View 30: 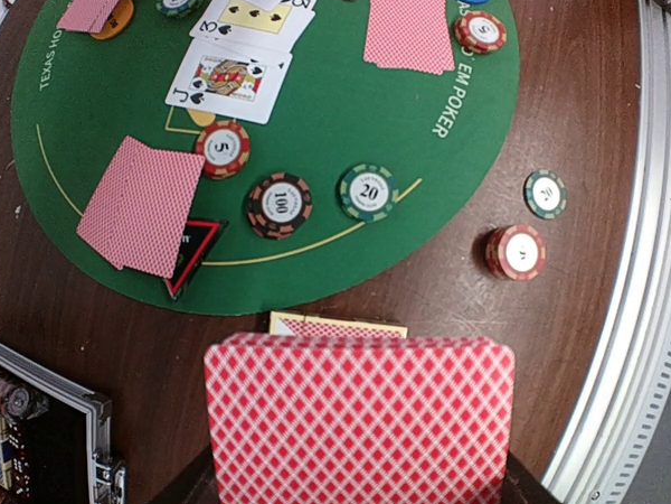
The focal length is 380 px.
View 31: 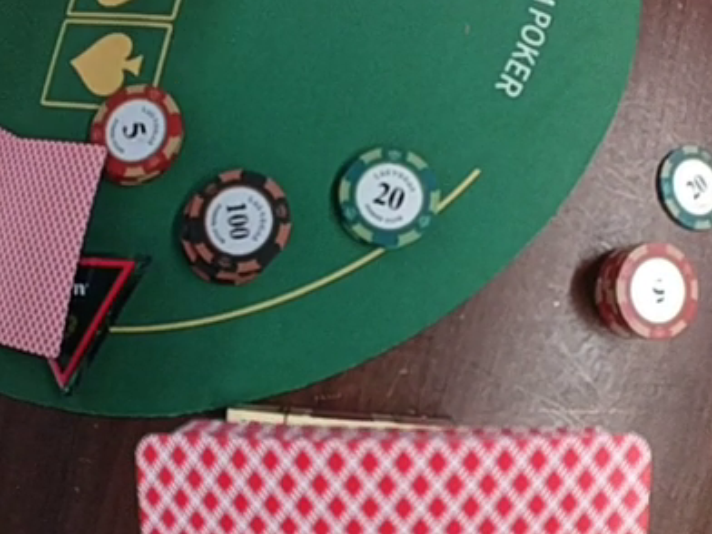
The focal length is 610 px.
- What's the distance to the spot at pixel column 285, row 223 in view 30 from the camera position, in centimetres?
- roughly 24.6 cm
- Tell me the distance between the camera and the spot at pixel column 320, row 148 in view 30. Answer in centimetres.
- roughly 26.2 cm
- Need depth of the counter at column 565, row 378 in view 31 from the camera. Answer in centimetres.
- roughly 24.7 cm
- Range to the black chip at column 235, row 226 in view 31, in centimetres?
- roughly 23.2 cm
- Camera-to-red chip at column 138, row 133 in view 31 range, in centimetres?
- roughly 23.8 cm
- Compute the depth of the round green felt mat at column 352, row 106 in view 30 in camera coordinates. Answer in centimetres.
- roughly 26.4 cm
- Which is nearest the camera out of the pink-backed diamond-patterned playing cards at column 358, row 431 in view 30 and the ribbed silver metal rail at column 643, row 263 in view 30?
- the pink-backed diamond-patterned playing cards
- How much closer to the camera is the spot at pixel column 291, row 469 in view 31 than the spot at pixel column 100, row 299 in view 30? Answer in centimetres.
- 19.1 cm
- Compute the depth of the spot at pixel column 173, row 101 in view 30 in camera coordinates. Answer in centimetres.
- roughly 26.2 cm
